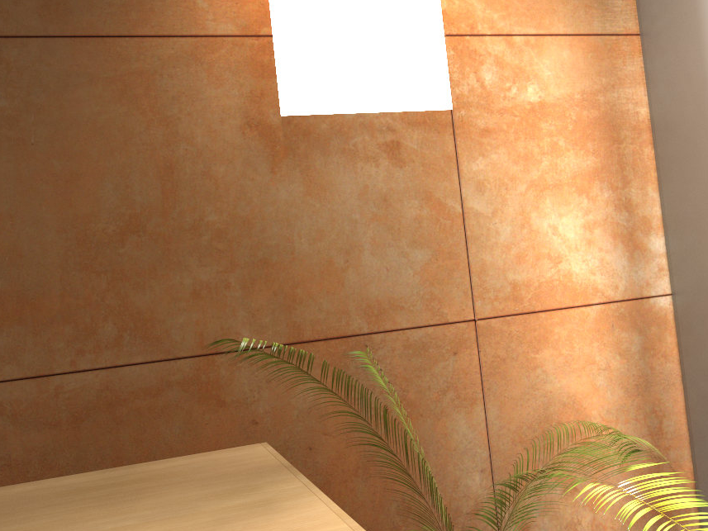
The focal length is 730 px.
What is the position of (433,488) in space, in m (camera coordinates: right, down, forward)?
(0.23, 0.66, 2.19)

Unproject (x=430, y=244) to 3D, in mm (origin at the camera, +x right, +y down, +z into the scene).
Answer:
(251, -71, 2437)

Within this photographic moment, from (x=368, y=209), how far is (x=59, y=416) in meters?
1.12

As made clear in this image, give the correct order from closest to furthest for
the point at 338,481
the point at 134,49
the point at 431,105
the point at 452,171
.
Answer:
the point at 134,49 < the point at 338,481 < the point at 452,171 < the point at 431,105

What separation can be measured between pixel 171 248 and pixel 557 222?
1.33m

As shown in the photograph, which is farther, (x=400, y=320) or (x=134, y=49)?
(x=400, y=320)

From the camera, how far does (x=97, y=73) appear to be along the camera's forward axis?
6.96 ft

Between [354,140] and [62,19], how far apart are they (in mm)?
948

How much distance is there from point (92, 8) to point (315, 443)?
147 cm

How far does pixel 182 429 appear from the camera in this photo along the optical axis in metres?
2.15

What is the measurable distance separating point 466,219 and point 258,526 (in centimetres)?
135

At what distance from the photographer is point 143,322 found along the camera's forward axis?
213 cm

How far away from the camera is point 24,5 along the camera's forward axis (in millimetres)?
2064

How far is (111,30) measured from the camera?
2139mm

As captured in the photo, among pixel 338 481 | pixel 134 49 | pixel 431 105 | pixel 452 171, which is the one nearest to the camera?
pixel 134 49

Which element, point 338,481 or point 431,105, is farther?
point 431,105

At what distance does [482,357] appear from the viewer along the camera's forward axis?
2.48 metres

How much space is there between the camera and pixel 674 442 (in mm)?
2710

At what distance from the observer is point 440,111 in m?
2.47

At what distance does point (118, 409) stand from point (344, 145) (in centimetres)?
106

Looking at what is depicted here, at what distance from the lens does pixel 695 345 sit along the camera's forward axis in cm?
265

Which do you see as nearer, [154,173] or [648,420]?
[154,173]

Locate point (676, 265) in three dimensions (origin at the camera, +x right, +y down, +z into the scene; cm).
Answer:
(117, 0, 270)
